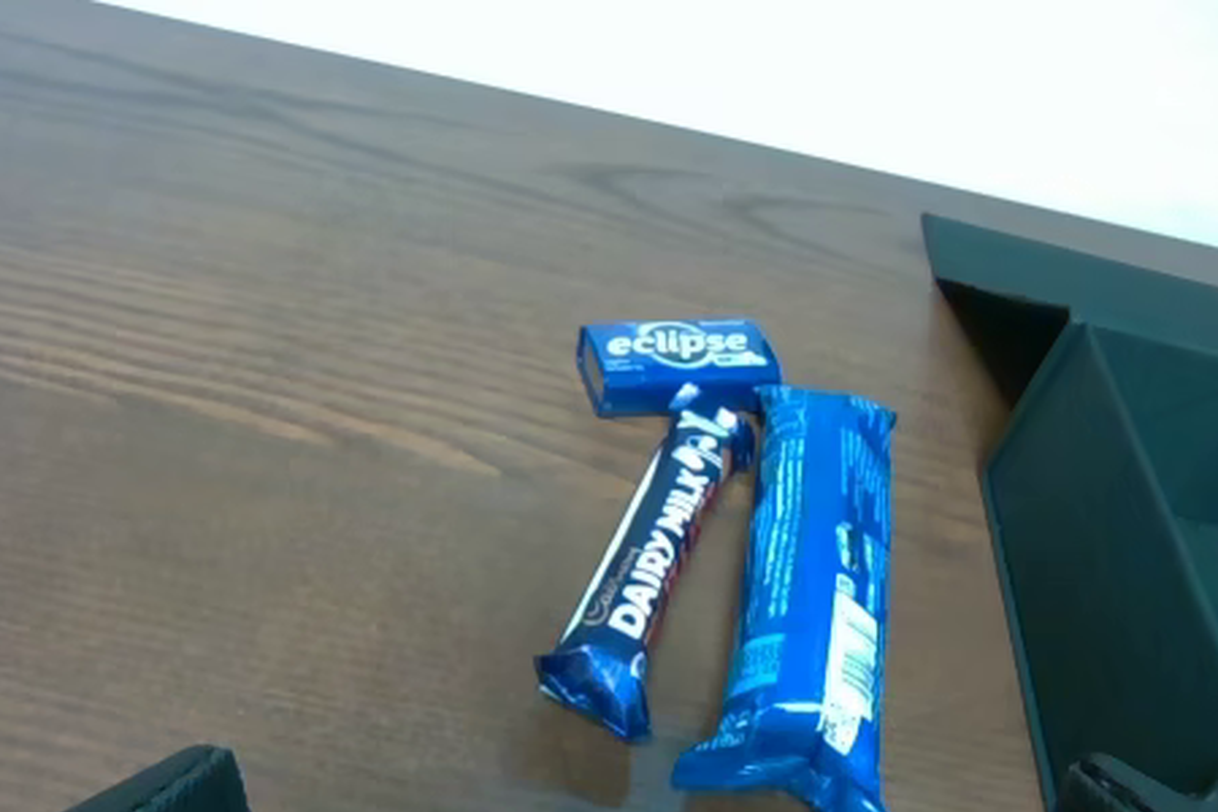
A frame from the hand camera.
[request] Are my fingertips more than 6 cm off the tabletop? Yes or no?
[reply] yes
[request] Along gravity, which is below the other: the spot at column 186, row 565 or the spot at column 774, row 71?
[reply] the spot at column 186, row 565
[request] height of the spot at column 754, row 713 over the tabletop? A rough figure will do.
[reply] 4 cm
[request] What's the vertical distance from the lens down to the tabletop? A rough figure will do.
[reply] 23 cm
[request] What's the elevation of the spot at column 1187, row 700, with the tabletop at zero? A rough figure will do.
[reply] 7 cm
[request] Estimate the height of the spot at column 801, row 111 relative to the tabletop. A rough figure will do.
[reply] 2 cm
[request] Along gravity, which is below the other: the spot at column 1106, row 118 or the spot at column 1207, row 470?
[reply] the spot at column 1207, row 470
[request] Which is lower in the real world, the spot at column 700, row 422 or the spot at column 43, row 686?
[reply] the spot at column 43, row 686
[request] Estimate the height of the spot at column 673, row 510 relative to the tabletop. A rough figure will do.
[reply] 3 cm
